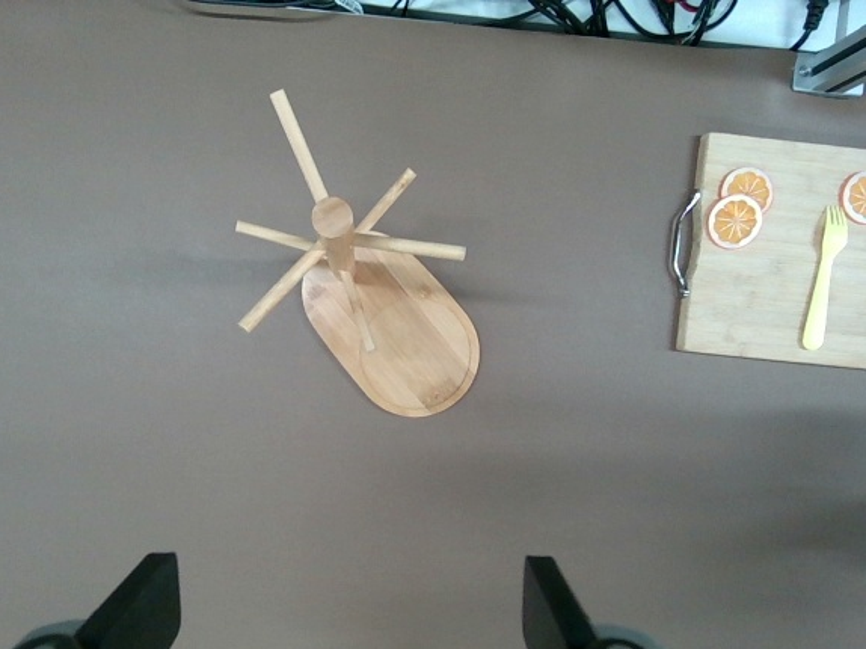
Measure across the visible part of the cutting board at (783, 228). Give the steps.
Real size ≈ 23.7 cm
Endpoints: (770, 358), (793, 142)
Apparent size = √((793 - 770)² + (358 - 142)²) = 217 px
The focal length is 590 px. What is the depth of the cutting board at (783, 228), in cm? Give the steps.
Distance from the camera = focal length × real size / apparent size = 590 × 23.7 / 217 = 64.4 cm
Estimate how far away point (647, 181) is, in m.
0.643
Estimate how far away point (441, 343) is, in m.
0.632
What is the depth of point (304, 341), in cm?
63.3
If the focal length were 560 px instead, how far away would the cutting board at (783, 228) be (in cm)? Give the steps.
Distance from the camera = focal length × real size / apparent size = 560 × 23.7 / 217 = 61.2 cm
